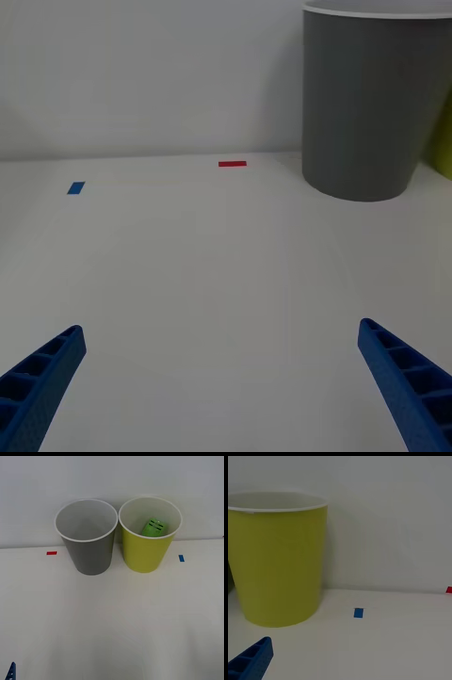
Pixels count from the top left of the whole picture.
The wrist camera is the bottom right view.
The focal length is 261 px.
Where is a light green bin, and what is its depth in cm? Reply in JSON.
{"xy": [277, 560], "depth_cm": 42.6}
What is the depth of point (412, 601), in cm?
61.7
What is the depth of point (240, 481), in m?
0.55
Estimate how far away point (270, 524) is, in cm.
38.8
